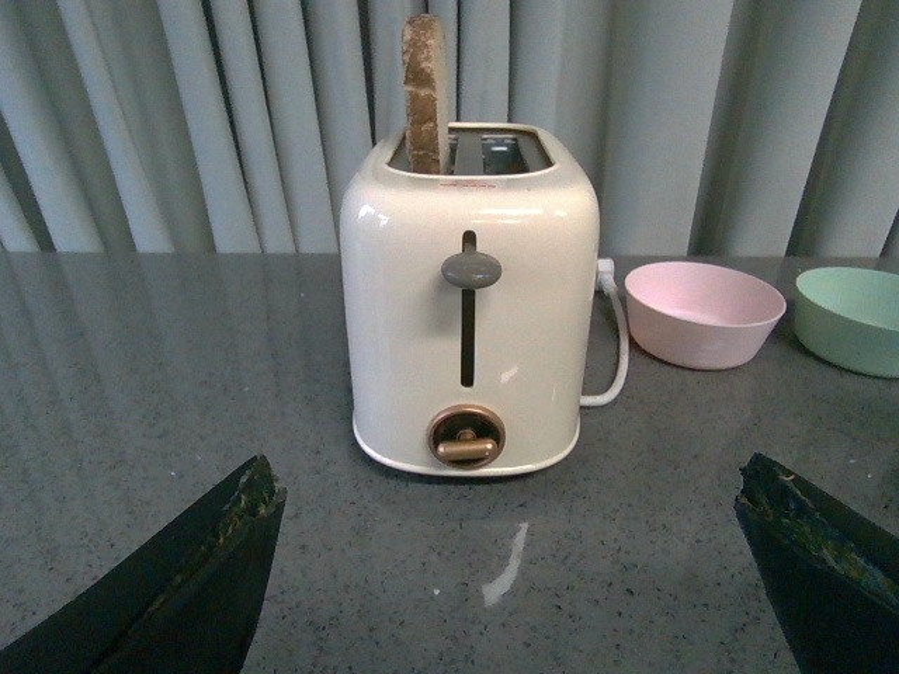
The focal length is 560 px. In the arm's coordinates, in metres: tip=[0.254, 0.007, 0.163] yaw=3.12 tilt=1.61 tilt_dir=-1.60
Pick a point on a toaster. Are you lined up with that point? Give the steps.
Toaster: pixel (472, 308)
Going straight down, the gripper lands: below the picture
Offset right in the picture ≈ 0.004 m
Offset up in the picture ≈ 0.144 m
Picture right, in the arm's axes = (cos(yaw), sin(yaw)) = (cos(3.12), sin(3.12)) = (-1.000, 0.022)
Picture up, in the arm's axes = (-sin(yaw), cos(yaw)) = (-0.022, -1.000)
Move = offset right × picture right + offset up × picture up = 0.004 × (-1.000, 0.022) + 0.144 × (-0.022, -1.000) = (-0.007, -0.144) m
Goal = tip + move = (0.254, 0.007) + (-0.007, -0.144) = (0.247, -0.137) m
Length of the move = √((-0.007)² + (-0.144)²) = 0.144 m
Lined up (within 0.02 m)? 0.144 ≥ 0.02, so no
